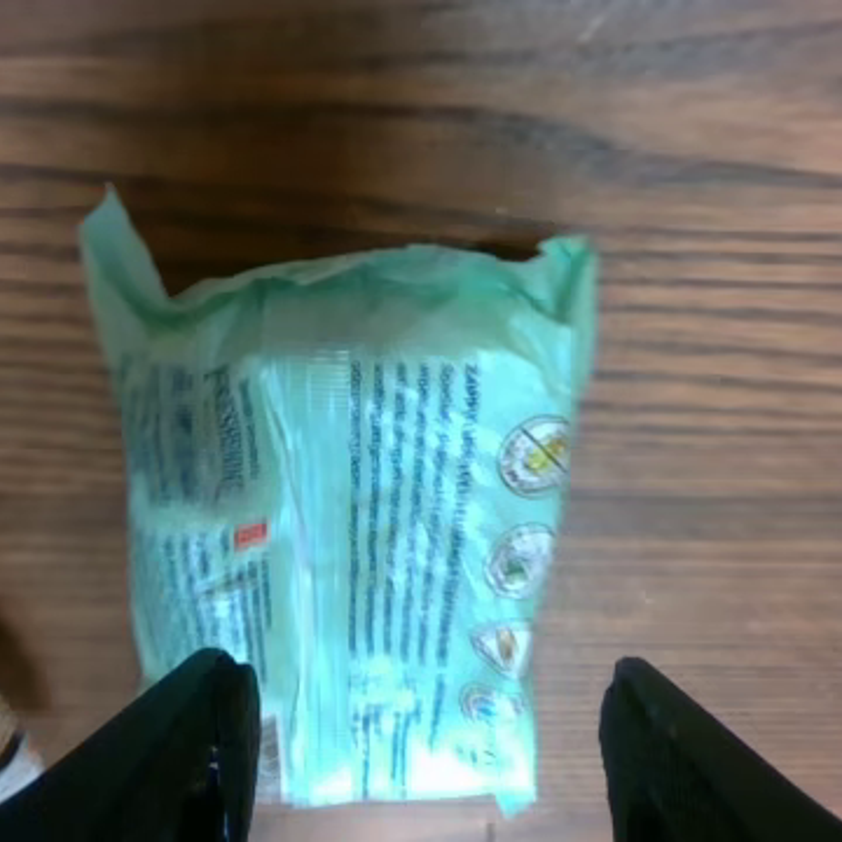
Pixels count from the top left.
how far the packet at (352, 387) from gripper fingers
Answer in centimeters. Digits only. Answer: 4
